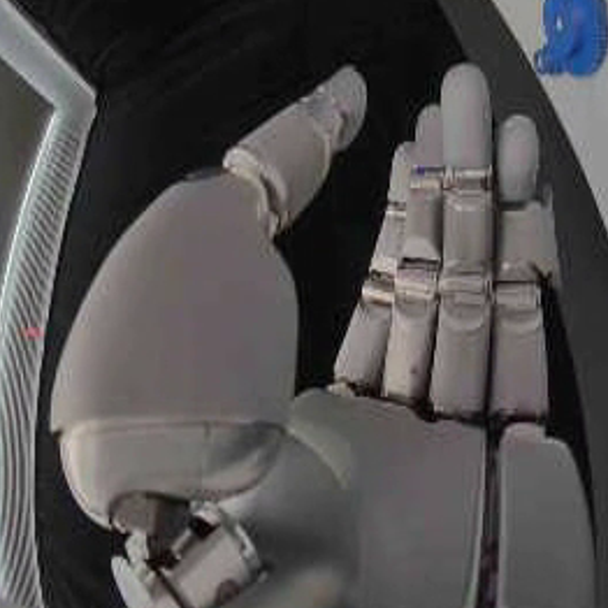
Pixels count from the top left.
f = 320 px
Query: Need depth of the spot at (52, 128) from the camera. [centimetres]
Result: 115.3
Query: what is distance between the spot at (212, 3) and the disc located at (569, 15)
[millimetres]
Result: 1307
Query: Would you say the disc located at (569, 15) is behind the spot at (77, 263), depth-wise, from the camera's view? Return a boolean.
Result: False
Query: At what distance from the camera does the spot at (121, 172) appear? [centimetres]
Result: 110.0
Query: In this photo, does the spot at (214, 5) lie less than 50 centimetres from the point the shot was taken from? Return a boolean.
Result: False
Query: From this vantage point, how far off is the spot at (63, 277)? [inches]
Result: 48.7
